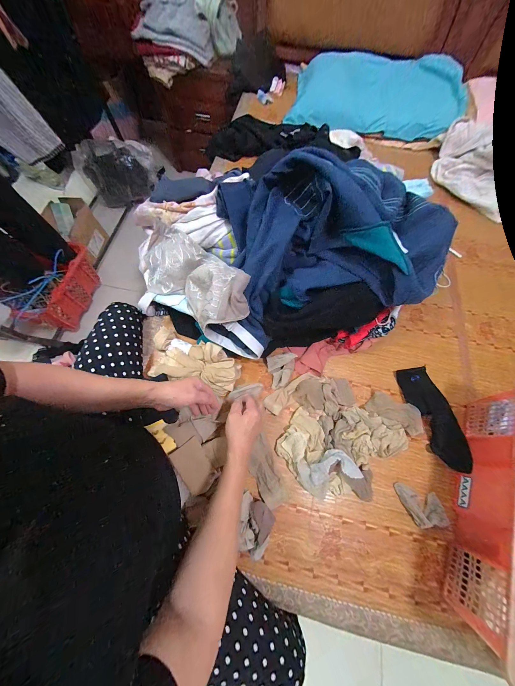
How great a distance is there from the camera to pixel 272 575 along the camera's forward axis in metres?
0.453

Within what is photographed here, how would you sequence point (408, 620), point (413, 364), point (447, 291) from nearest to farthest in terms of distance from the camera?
1. point (408, 620)
2. point (413, 364)
3. point (447, 291)

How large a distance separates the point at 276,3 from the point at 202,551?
2061mm

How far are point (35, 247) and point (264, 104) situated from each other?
1158 mm

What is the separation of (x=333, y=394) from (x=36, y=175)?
1961mm

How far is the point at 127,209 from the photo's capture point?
1.354m

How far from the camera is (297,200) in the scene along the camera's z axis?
0.472 metres

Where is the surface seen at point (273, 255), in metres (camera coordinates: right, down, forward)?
(0.035, -0.187, 0.491)

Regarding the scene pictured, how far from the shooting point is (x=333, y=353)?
24.38 inches

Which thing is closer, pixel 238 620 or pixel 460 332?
pixel 238 620

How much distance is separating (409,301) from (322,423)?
0.337 metres

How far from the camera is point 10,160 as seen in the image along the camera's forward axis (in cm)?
123.2

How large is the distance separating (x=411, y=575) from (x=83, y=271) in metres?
1.406

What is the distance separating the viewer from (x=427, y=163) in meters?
0.966

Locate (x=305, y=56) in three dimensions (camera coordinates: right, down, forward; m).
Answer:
(0.232, -1.390, 1.108)

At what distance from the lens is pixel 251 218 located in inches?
19.24

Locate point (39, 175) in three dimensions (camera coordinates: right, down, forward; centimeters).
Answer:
(-124.9, -96.3, 130.9)

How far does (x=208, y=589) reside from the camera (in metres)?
0.285

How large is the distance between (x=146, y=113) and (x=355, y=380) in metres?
1.747

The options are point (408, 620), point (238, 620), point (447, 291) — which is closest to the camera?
point (238, 620)

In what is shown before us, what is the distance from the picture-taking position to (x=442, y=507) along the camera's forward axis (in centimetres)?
48.6

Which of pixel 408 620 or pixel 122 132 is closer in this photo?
pixel 408 620

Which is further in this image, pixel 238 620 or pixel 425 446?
pixel 425 446
